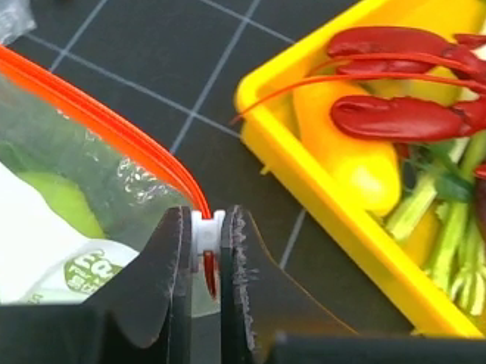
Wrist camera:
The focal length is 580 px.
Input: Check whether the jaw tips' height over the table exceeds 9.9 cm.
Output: Yep.
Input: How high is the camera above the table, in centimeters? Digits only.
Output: 37.0
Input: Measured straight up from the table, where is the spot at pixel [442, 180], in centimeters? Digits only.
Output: 3.1
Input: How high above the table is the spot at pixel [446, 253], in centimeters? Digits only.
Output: 1.8
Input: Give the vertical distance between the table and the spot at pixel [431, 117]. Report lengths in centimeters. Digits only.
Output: 8.6
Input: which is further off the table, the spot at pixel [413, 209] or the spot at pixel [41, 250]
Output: spot at pixel [41, 250]
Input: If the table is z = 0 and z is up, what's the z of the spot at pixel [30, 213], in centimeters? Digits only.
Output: 19.1
